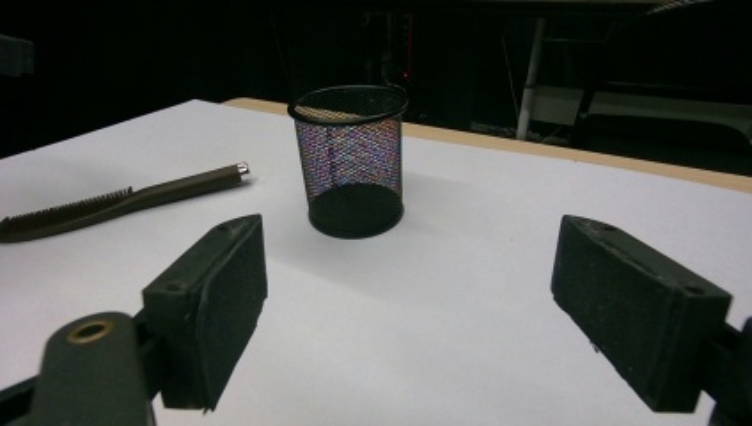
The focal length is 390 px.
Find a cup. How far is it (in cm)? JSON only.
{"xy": [355, 173], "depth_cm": 27.7}
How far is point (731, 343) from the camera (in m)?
0.061
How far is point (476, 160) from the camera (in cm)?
41.9
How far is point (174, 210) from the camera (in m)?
0.355
